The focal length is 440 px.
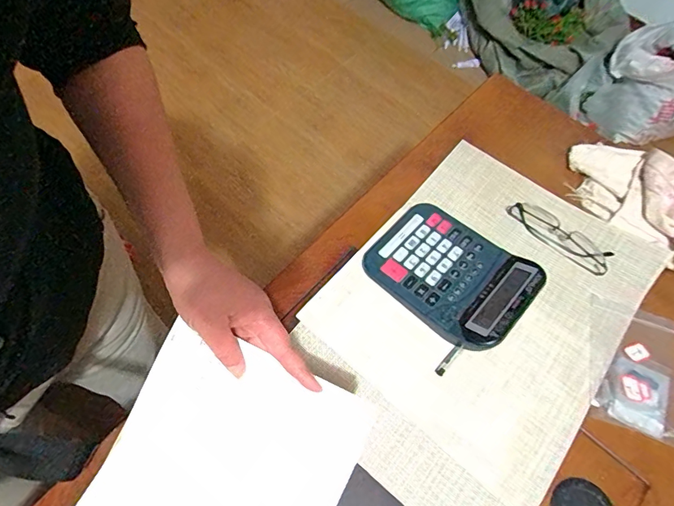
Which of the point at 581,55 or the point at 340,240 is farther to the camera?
the point at 581,55

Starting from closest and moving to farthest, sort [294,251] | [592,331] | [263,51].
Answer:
[592,331]
[294,251]
[263,51]

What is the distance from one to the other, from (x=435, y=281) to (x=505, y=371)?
0.401 feet

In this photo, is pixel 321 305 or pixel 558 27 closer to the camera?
pixel 321 305

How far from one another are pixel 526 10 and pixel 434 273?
4.980 feet

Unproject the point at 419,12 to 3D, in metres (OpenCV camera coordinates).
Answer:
(0.323, -0.962, 1.780)

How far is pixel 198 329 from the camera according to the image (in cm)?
35.4

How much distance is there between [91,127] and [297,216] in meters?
1.046

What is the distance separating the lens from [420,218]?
0.565 meters

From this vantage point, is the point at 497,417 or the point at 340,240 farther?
the point at 340,240

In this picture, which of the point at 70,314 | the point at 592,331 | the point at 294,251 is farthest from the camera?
the point at 294,251

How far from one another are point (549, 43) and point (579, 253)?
1.358 meters

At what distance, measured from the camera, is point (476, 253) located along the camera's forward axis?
542mm

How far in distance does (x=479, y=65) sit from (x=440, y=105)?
0.233 m

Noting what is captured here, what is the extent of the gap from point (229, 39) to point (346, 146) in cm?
67.0

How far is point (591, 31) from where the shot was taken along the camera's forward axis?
1587 millimetres

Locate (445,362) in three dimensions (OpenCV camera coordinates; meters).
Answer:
(0.119, 0.121, 0.495)

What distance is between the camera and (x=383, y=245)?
0.547 metres

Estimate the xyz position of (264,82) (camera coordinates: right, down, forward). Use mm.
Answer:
(-281, -650, 1645)

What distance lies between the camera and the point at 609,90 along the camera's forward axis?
154.5 cm

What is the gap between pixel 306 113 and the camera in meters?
1.601

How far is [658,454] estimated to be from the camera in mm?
473

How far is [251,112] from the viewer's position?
1590 mm
